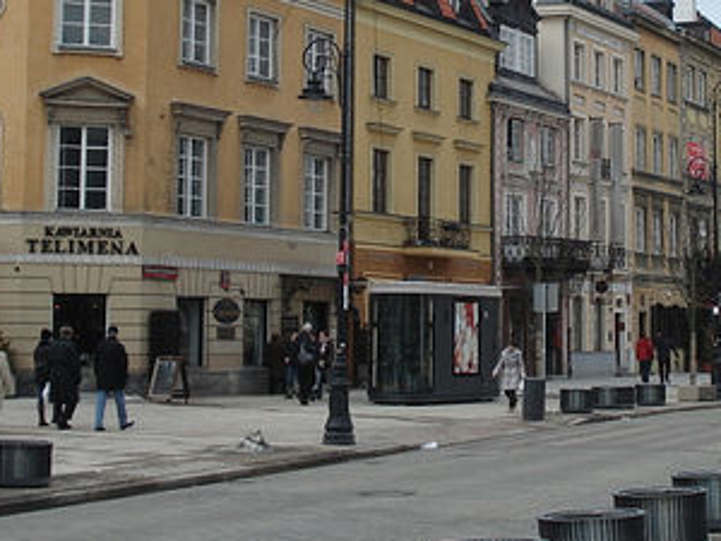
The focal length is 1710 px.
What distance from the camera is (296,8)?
147 ft

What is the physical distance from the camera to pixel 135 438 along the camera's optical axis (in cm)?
2710

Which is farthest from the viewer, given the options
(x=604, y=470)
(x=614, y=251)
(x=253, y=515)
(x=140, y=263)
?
(x=614, y=251)

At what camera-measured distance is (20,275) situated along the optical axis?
127ft

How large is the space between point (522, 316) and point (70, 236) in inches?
844

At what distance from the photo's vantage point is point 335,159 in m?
46.4

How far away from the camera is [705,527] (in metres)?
13.4

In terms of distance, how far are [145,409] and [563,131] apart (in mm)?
27941

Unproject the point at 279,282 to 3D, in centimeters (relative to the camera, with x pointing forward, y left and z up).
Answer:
(4409, 205, -30)

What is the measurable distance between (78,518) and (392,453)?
9.24m

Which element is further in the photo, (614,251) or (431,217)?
(614,251)

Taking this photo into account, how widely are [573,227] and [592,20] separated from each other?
7760 millimetres

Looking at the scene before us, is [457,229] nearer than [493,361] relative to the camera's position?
No

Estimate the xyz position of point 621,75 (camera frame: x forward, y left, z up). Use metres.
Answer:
(64.34, -9.94, 7.42)

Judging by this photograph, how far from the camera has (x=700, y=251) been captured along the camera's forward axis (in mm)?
66012

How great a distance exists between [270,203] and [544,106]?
1673cm

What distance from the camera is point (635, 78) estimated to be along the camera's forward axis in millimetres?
65588

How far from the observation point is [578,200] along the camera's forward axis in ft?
200

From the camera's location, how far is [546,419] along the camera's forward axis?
1310 inches

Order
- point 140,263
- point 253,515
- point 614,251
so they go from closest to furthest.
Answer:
point 253,515
point 140,263
point 614,251

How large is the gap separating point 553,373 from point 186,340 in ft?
65.6

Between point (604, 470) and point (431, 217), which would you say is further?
point (431, 217)

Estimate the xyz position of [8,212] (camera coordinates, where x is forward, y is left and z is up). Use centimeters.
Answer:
(3873, 780, 131)
